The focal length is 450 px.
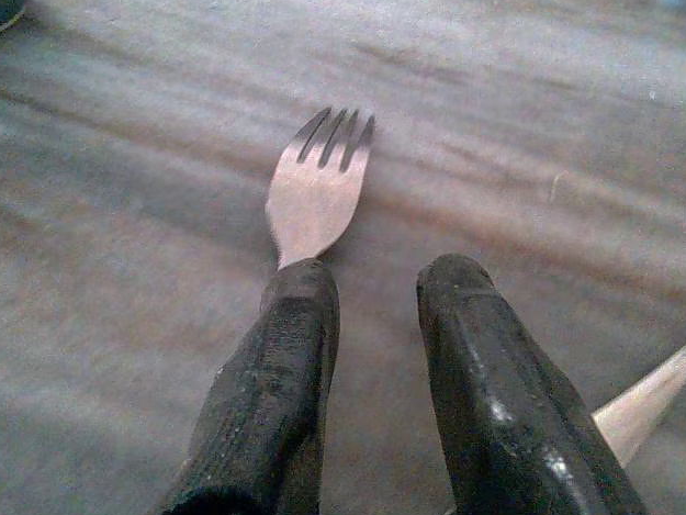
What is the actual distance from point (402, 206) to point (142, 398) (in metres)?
0.085

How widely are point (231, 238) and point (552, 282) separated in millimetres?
90

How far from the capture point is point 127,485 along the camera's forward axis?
0.089 m

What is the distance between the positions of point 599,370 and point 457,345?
6.3 centimetres

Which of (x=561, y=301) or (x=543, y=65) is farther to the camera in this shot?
(x=543, y=65)

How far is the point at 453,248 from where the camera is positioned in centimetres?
12.6

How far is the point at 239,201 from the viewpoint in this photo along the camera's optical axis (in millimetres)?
129

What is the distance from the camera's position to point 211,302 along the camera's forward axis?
111 millimetres

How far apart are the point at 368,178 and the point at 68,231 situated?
87 mm

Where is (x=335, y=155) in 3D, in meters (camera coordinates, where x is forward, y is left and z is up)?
(0.141, 0.003, 0.033)

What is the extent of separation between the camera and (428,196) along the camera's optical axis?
0.443ft

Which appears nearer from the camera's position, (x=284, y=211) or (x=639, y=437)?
(x=639, y=437)

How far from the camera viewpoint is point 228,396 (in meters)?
0.059

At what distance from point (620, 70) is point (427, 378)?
159mm

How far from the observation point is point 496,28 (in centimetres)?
18.8

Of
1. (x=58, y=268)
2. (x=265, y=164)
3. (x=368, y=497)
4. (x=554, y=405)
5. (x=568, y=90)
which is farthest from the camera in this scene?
(x=568, y=90)

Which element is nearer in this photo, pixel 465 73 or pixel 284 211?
pixel 284 211

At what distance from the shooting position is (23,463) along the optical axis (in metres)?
0.090

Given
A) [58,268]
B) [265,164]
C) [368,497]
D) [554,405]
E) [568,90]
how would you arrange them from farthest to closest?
[568,90] > [265,164] > [58,268] > [368,497] > [554,405]

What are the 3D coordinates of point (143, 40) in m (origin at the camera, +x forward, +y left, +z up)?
(0.167, 0.077, 0.084)

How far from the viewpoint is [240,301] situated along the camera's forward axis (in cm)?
11.2

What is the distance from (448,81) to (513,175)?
0.160 feet

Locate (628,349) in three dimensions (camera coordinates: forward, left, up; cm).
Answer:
(11.3, -7.3, -2.4)
